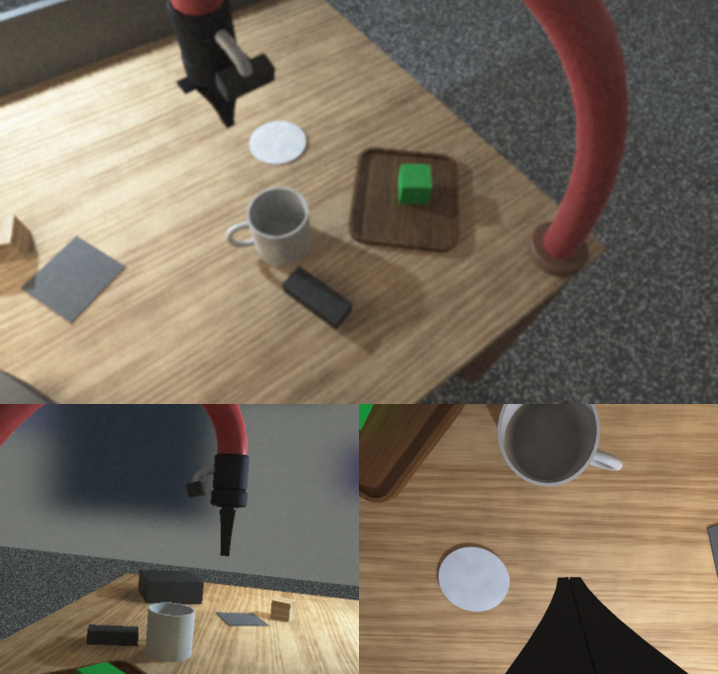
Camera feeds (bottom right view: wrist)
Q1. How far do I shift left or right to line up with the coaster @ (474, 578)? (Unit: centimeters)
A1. 11.1 centimeters to the left

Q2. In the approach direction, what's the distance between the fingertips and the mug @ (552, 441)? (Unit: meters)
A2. 0.187 meters

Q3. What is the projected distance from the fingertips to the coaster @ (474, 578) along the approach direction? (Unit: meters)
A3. 0.189 meters

